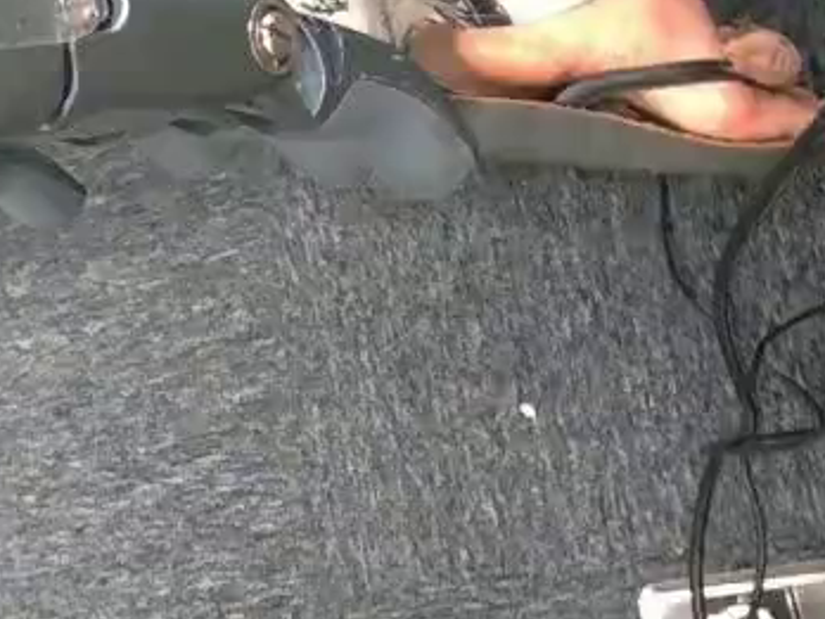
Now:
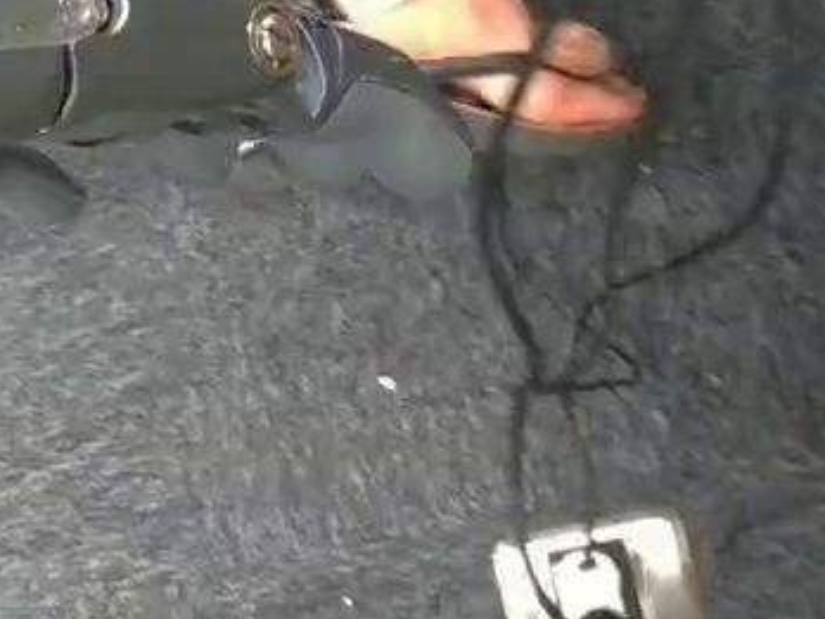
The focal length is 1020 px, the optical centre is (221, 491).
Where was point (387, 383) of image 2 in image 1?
[527, 410]
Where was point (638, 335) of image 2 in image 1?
[811, 372]
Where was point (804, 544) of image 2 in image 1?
out of view
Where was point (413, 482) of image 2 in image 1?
[551, 517]
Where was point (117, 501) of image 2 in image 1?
[232, 519]
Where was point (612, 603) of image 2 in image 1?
out of view
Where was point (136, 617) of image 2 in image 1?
out of view
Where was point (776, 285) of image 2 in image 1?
out of view
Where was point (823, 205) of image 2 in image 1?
out of view
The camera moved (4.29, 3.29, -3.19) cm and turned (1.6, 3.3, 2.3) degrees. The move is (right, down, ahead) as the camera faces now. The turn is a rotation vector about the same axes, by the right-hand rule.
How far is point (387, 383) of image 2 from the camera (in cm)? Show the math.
Same point in image 1: (527, 410)
Lens distortion: small
Without the rotation = (527, 410) rotated by (-1.6, -3.3, -2.3) degrees = (461, 429)
Parallax in x = 461 - 387 = 74 px
Pixels from centre = 461 - 221 = 240 px
Depth = (focal length · move right - pixels from centre · move ahead) / parallax = (1020 · 4.29 - 240 · (-3.19)) / 74 = (4375.8 - (-765.6)) / 74 = 5141.4 / 74 = 69.5 cm
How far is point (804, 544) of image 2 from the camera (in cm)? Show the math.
Same point in image 1: out of view, so can't triangulate
Estimated depth ≈ 60.4 cm
